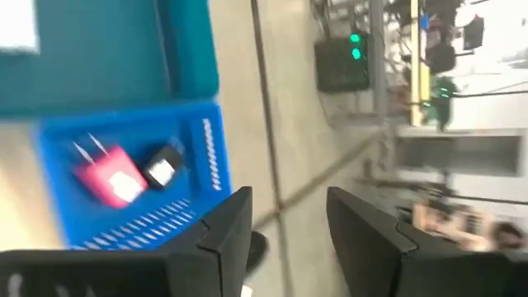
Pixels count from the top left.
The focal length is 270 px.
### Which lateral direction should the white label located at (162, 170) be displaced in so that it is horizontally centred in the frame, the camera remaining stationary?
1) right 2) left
1)

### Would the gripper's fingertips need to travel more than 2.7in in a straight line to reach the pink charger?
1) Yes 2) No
1)

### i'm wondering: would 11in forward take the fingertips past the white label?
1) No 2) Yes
2)

